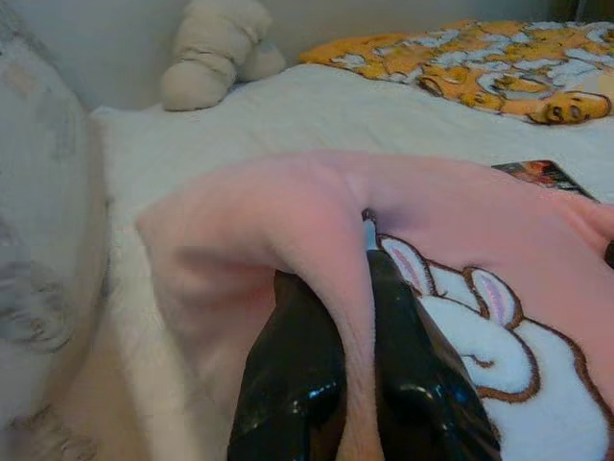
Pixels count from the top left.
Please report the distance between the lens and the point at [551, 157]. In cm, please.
62.5 cm
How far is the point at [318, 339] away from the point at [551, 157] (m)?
0.698 m
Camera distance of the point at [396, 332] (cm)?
6.1 cm
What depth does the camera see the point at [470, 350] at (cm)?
9.3 cm
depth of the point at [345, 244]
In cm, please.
7.3 cm
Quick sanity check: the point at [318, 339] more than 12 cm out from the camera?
No
